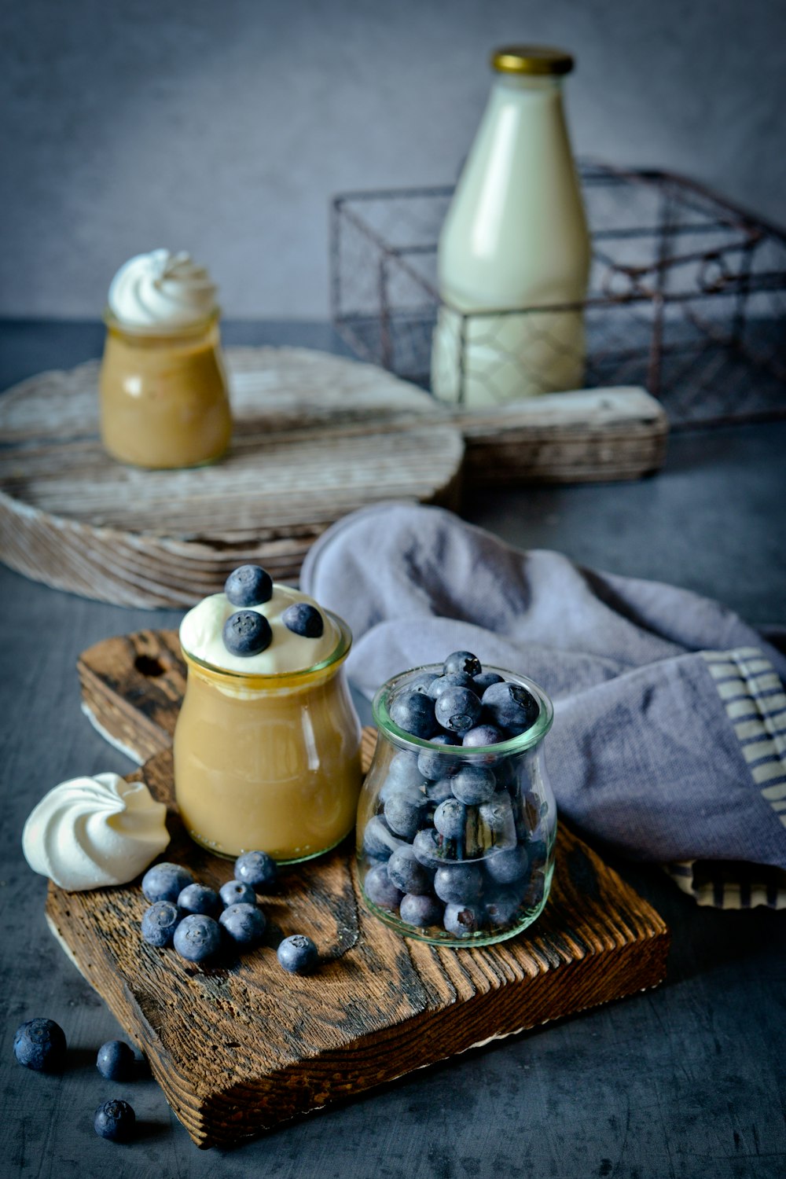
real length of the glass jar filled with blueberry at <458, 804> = 10.1cm
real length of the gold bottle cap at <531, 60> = 4.7cm
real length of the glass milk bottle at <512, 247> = 21.9cm
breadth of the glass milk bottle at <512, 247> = 9.0cm
